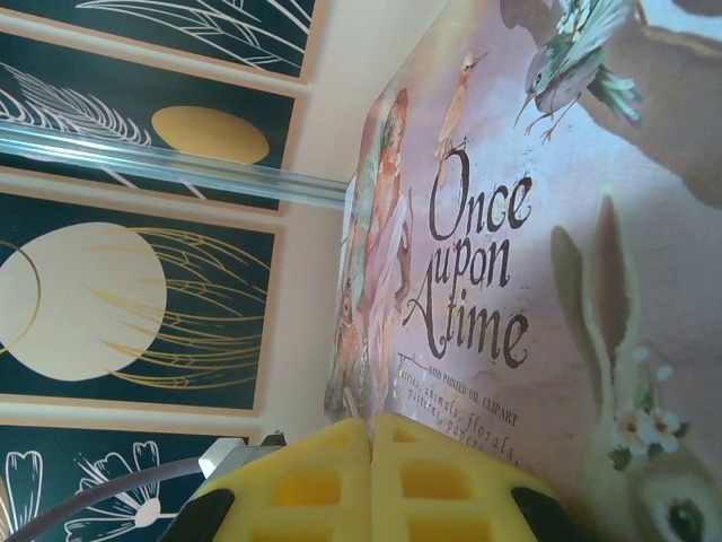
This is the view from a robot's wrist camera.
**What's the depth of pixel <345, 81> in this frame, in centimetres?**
That's 55.7 centimetres.

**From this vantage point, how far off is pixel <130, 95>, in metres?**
0.618 metres or so.

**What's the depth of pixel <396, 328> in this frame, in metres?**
Looks like 0.154 metres.

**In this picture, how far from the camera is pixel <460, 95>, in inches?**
It's about 5.1 inches away.

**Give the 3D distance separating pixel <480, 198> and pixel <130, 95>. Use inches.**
Estimated: 26.0 inches.

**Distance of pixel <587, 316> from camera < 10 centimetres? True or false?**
True.

